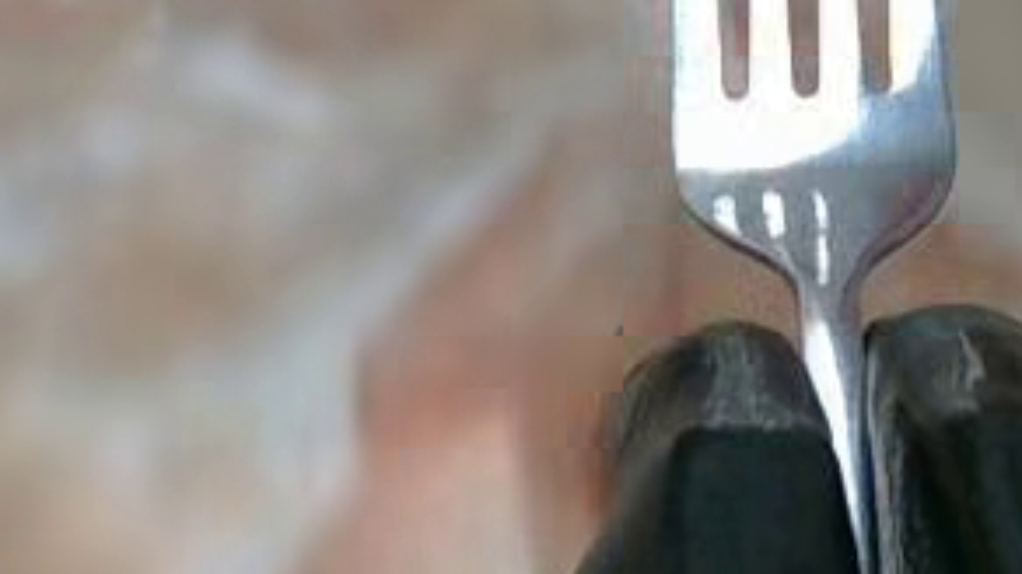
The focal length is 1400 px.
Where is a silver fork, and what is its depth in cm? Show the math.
Pixel: (820, 180)
Edge pixels: (677, 169), (953, 169)
Apparent span = 953 − 677 = 276 px
Physical span ≈ 2.3 cm
Distance from the camera = focal length × physical span / apparent span = 1400 × 2.3 / 276 = 11.7 cm
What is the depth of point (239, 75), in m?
0.254
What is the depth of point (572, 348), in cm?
21.1
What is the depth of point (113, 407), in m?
0.199
